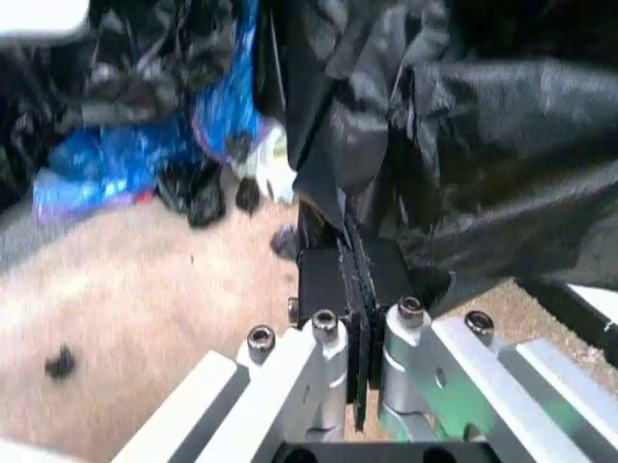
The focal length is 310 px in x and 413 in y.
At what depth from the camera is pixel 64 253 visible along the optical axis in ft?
1.999

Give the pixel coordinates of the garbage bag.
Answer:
(464, 125)

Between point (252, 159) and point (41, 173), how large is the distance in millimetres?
424

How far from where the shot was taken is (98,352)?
50.6 centimetres

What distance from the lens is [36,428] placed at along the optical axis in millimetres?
452

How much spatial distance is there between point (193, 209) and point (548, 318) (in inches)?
26.38

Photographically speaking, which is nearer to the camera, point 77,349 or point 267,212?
point 77,349

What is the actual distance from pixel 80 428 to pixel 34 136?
1.320ft

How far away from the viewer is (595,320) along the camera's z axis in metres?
0.493

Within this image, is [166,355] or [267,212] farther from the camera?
[267,212]

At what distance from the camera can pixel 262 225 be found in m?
0.641

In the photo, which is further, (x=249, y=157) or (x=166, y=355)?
(x=249, y=157)

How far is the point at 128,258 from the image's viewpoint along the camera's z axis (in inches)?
23.61

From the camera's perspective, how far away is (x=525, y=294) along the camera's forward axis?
0.563 metres

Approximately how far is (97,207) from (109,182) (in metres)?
0.054

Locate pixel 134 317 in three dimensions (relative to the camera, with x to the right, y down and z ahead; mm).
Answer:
(-290, 108, 535)

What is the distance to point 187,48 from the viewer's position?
546 millimetres

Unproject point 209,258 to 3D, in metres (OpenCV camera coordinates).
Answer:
(-0.181, 0.036, 0.598)
